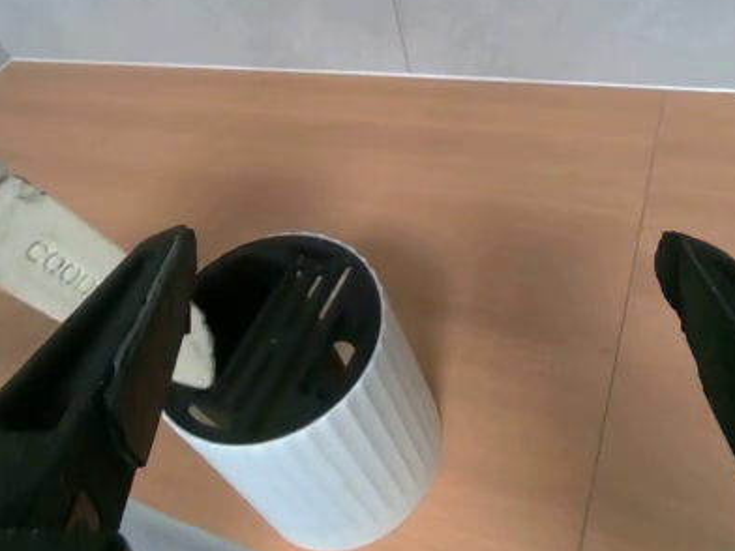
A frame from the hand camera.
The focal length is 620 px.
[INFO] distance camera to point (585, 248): 56.6 cm
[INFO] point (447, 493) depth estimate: 45.9 cm
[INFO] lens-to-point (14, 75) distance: 110.8 cm
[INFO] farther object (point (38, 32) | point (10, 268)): point (38, 32)
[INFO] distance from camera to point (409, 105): 76.9 cm
